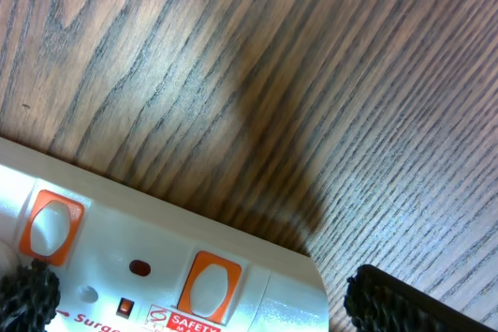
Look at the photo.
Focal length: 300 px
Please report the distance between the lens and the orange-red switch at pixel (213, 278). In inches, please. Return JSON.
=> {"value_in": 3.8}
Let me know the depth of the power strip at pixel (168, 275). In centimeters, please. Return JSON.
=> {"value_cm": 9.7}
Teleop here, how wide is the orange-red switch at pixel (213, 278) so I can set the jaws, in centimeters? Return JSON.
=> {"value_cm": 1.6}
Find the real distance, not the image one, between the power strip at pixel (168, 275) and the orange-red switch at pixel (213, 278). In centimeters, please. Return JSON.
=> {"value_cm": 1.5}
